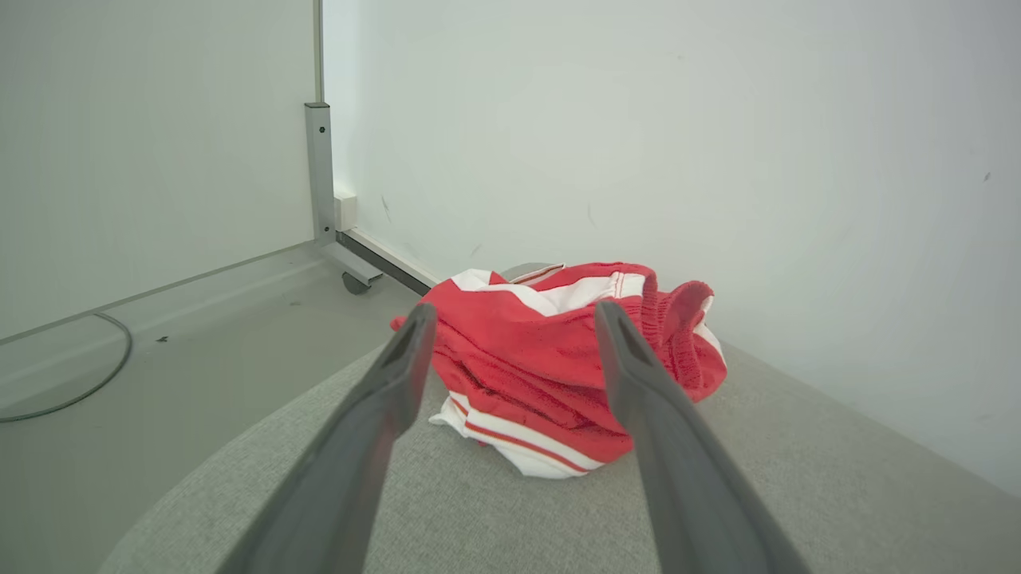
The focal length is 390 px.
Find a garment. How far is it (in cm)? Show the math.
Location: (515, 351)
Endpoints: (570, 267), (581, 474)
Span in the image = √((581 − 570)² + (474 − 267)²) = 207 px
True span ≈ 13.6 cm
Depth = focal length × true span / span in the image = 390 × 13.6 / 207 = 25.6 cm
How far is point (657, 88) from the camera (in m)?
0.517
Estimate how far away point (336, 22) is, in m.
0.761
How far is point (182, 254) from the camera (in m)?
0.631
